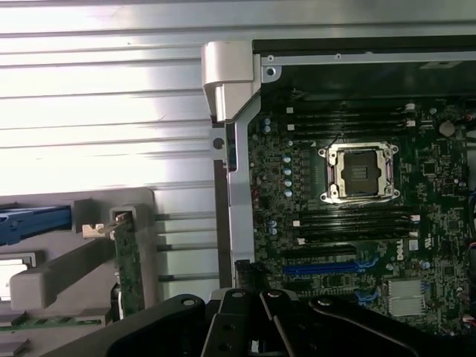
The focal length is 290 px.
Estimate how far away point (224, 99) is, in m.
0.213
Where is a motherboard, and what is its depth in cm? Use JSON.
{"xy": [359, 181], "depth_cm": 36.2}
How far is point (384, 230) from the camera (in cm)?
36.3
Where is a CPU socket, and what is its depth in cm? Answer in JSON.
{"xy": [359, 166], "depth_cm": 36.2}
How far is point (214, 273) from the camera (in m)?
0.381
